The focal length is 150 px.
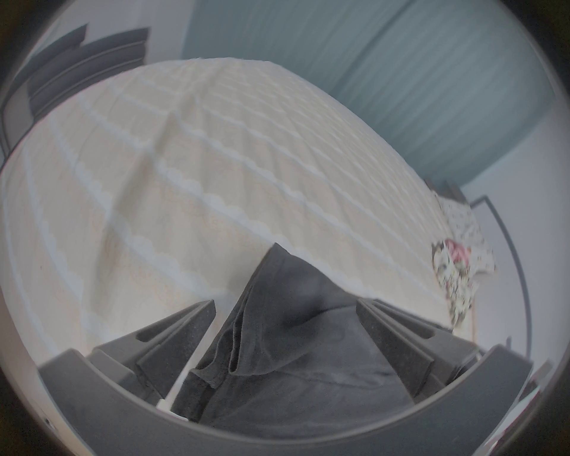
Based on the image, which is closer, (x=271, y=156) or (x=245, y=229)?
(x=245, y=229)

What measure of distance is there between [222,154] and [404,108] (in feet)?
4.995

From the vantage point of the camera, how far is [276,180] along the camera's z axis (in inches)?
8.00

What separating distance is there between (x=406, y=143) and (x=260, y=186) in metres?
1.582

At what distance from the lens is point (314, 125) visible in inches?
14.27

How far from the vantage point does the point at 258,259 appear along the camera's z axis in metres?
0.145

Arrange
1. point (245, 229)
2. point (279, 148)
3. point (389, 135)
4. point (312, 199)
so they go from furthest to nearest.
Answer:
point (389, 135), point (279, 148), point (312, 199), point (245, 229)

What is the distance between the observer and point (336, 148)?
13.61 inches

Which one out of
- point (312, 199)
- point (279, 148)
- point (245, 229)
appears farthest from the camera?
point (279, 148)

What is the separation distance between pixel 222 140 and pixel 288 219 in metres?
0.146

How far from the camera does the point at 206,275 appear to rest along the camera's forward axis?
0.385 feet

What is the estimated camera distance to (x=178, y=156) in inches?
5.86

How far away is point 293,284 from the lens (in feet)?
0.450

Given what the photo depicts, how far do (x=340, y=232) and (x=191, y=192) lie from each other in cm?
19.4

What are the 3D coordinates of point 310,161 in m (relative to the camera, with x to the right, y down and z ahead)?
(0.047, -0.121, 0.263)

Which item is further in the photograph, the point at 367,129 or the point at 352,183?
the point at 367,129

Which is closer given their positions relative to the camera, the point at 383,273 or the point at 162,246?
the point at 162,246

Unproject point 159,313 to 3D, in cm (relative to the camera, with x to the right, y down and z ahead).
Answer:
(-9.6, 6.5, 8.8)

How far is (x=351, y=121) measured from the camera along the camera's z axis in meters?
0.613

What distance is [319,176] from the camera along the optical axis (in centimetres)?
25.4

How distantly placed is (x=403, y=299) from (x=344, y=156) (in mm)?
339

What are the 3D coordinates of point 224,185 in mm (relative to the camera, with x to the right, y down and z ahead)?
(-66, -48, 162)

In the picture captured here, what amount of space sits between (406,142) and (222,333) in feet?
5.587
